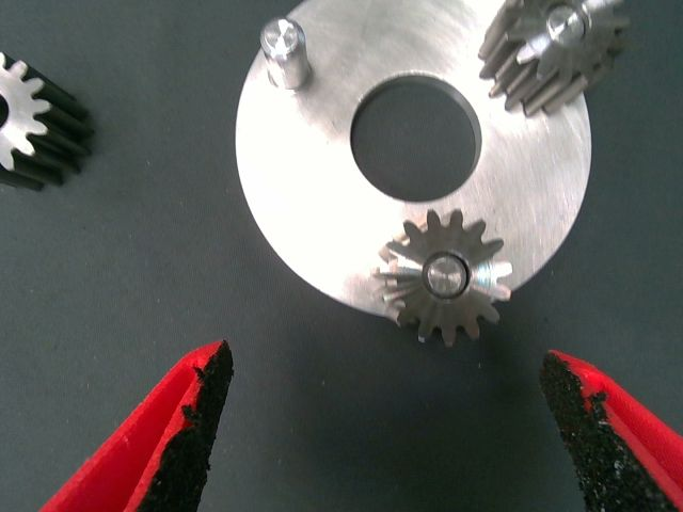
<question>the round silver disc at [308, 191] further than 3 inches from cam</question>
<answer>Yes.</answer>
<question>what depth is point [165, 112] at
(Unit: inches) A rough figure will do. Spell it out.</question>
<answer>Six inches.</answer>
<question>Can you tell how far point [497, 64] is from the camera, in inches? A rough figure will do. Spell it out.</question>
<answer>Six inches.</answer>
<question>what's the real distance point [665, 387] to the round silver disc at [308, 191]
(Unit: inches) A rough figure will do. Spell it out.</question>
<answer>Six inches.</answer>
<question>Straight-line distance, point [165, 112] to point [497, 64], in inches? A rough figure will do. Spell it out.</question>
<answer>Five inches.</answer>
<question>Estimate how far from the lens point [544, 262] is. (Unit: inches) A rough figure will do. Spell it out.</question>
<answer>Six inches.</answer>
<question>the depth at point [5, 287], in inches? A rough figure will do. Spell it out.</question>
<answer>Six inches.</answer>
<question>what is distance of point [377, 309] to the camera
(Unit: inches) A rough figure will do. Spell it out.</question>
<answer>Six inches.</answer>
